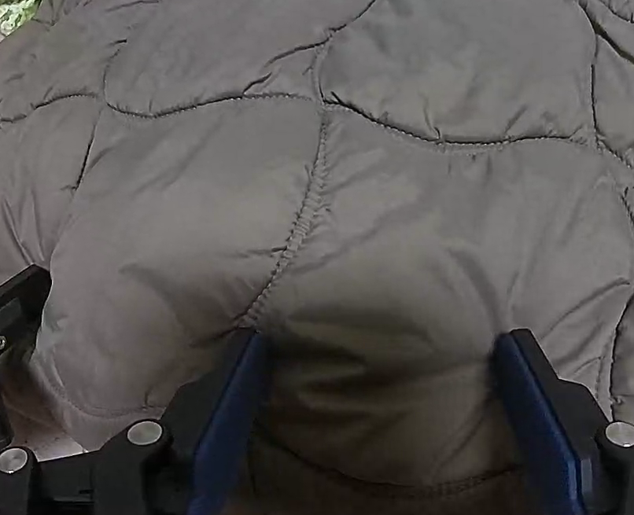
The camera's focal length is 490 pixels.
The distance between the camera and the surface at (x=285, y=34) comes out to 0.156 m.
The surface at (x=293, y=133) sits 0.133 m from the camera.
The distance separating the surface at (x=570, y=239) and the surface at (x=433, y=145) is roughly 0.045 m.
The distance between the camera and the surface at (x=570, y=239) comes out to 0.112 m.
In this image, the depth of the surface at (x=191, y=187) is roughly 0.134 m.
